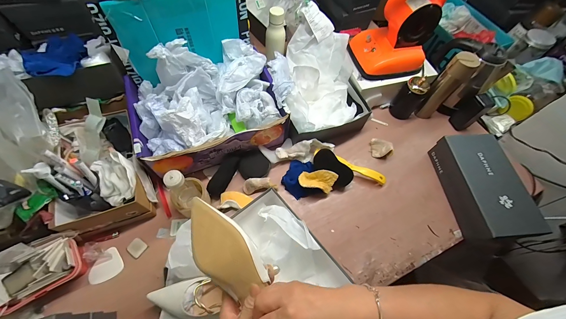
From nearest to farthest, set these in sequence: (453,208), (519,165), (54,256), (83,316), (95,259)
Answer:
(83,316)
(54,256)
(95,259)
(453,208)
(519,165)

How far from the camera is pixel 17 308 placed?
51.7cm

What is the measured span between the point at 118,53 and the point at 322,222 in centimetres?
71.5

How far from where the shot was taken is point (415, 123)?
33.17 inches

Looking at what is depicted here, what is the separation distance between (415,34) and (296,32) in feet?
1.197

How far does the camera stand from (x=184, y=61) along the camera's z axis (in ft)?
2.114

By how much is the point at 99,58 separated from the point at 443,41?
3.717ft

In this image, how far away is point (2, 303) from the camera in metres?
0.505

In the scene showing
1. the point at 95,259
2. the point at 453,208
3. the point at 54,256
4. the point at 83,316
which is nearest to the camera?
the point at 83,316

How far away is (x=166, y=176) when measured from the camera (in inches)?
20.23

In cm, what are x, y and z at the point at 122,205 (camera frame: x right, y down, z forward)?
(-39.6, 11.3, 58.9)

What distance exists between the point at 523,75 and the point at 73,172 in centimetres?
141.2

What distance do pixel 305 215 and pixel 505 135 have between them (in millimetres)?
756

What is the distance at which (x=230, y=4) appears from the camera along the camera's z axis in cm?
62.8

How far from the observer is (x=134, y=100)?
2.165 feet

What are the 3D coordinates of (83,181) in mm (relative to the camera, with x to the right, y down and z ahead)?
(-485, 55, 584)

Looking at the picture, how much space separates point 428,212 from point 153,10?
0.910 metres

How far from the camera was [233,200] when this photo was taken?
2.153 feet

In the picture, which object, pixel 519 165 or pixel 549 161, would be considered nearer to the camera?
pixel 549 161

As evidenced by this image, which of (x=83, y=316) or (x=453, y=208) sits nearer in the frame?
(x=83, y=316)

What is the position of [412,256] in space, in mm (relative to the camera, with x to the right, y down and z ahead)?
(344, 257, 636)

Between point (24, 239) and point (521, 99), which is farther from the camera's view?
point (521, 99)

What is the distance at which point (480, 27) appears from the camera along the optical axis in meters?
0.932
